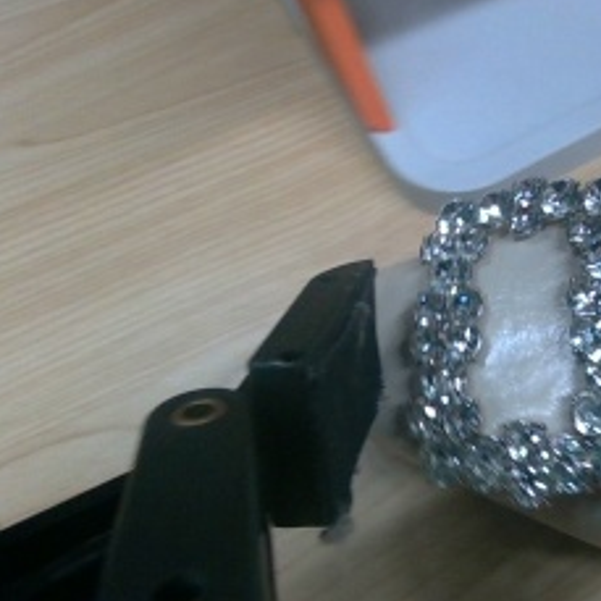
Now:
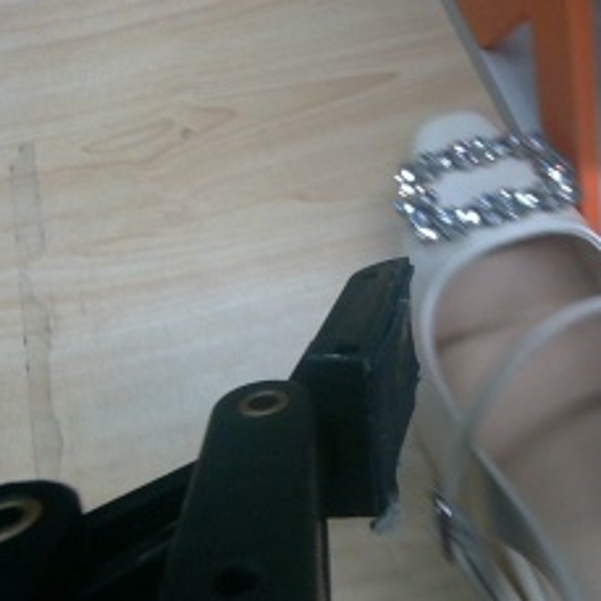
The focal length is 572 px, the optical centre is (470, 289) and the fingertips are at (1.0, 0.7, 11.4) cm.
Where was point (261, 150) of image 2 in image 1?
out of view
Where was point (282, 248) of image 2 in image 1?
out of view
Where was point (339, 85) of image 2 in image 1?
[78, 4]
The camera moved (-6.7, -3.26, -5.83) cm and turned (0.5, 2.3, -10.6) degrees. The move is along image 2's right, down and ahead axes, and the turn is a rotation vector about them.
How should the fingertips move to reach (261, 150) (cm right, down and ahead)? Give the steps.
Match in image 1: out of view, so can't triangulate
Estimated depth ≈ 23.7 cm
Right of the camera = (x − centre x) × depth ÷ focal length = (261 − 470) × 23.7 ÷ 572 = -8.7 cm
Down from the camera = (y − centre y) × depth ÷ focal length = (150 − 289) × 23.7 ÷ 572 = -5.8 cm
Offset = (right, down, depth) − fingertips = (-8.7, -5.8, 23.7) − (1.0, 0.7, 11.4) = (-9.7, -6.5, 12.3) cm
Between the fingers? no
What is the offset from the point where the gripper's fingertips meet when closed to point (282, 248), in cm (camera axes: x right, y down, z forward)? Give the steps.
Match in image 1: out of view, so can't triangulate
Estimated depth ≈ 21.9 cm
Right of the camera = (x − centre x) × depth ÷ focal length = (282 − 470) × 21.9 ÷ 572 = -7.2 cm
Down from the camera = (y − centre y) × depth ÷ focal length = (248 − 289) × 21.9 ÷ 572 = -1.6 cm
Offset = (right, down, depth) − fingertips = (-7.2, -1.6, 21.9) − (1.0, 0.7, 11.4) = (-8.2, -2.3, 10.5) cm
Between the fingers? no
